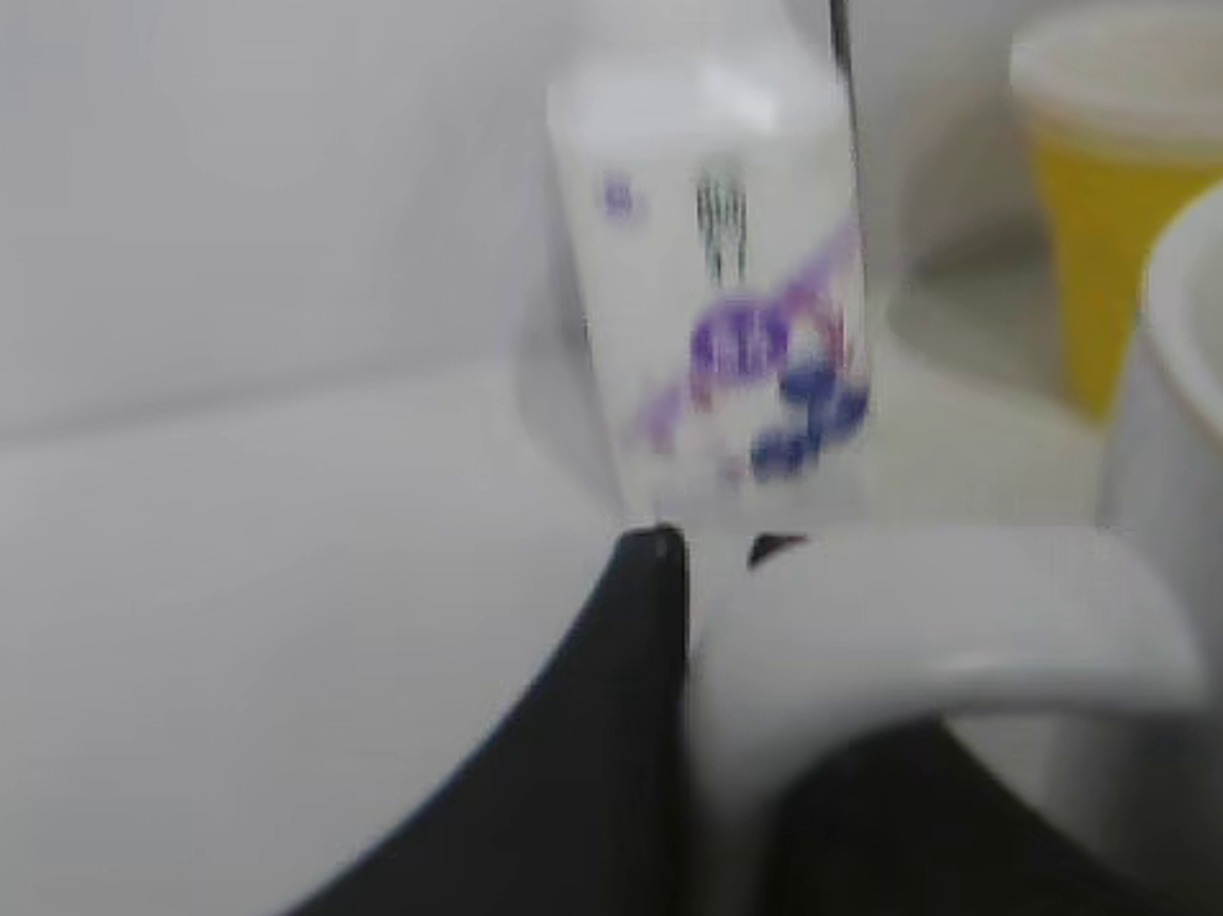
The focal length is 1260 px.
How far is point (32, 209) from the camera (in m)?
0.307
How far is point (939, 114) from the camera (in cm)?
34.2
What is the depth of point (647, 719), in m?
0.084
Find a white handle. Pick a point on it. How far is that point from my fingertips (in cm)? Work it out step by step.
Where the fingertips would meet: at (708, 619), depth ≈ 12.0 cm
White handle: at (852, 637), depth ≈ 7.6 cm
Forward = object depth - fingertip depth = 7.6 - 12.0 = -4.4 cm
Right of the fingertips ≈ 0.8 cm
Down from the fingertips ≈ -1.1 cm
Straight-line distance = √(forward² + right² + down²) = √((-4.4)² + 0.8² + (-1.1)²) = 4.6 cm
